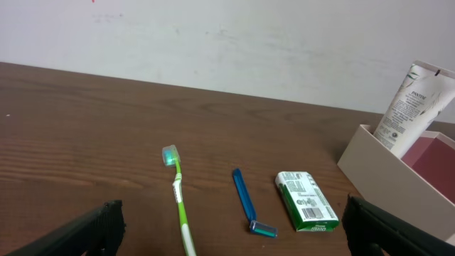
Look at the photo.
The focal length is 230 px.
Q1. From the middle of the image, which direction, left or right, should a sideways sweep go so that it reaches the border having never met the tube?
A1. Left

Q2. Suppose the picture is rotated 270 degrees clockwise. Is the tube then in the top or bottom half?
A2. Top

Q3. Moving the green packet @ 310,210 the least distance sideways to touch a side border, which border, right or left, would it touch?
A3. Right

